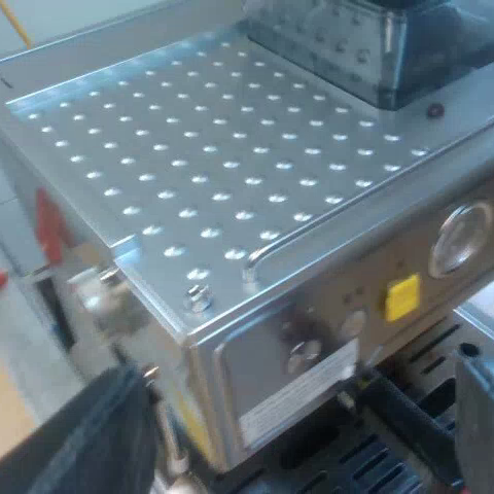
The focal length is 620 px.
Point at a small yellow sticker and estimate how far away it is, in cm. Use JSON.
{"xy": [402, 297], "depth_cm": 30.5}
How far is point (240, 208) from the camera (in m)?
0.272
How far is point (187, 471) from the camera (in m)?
0.468
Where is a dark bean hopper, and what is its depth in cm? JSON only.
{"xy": [387, 40], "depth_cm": 30.7}
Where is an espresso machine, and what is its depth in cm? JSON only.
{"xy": [253, 206], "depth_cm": 27.3}
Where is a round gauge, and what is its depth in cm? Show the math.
Position in the image: (462, 238)
Edge pixels: (437, 277), (483, 201)
Size in pixels = √((483 − 437)² + (277 − 201)²) = 89 px
Real size ≈ 4.4 cm
Distance = focal length × real size ÷ size in pixels = 620 × 4.4 ÷ 89 = 30.7 cm
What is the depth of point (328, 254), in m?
0.249
